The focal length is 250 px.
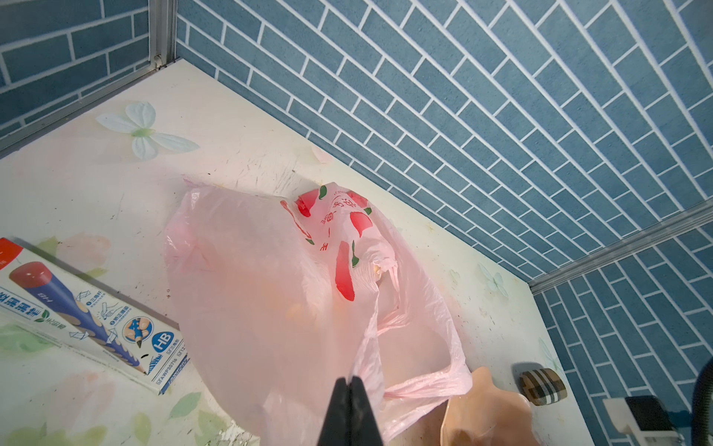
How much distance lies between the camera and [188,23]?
475 mm

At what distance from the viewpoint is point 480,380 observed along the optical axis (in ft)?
1.249

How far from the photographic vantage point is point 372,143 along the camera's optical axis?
1.949ft

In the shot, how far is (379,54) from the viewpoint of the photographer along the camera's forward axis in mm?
472

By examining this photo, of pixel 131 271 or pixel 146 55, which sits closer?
pixel 131 271

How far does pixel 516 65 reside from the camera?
0.455 meters

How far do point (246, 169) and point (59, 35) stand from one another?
26.1 centimetres

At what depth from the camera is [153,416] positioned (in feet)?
0.727

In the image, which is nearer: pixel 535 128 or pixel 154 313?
pixel 154 313

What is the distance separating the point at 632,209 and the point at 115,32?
114.1 centimetres

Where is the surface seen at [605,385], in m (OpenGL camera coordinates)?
(0.663, -0.351, -0.643)

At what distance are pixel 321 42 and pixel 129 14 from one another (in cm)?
31.0

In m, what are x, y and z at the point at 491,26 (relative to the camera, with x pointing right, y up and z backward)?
(0.240, 0.335, -0.421)

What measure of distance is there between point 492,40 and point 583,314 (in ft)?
2.468

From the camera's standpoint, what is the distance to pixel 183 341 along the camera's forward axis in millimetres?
248

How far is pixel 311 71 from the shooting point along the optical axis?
1.662 ft

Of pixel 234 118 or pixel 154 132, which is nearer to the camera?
pixel 154 132

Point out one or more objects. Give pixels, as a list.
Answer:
- plastic bag [262,301]
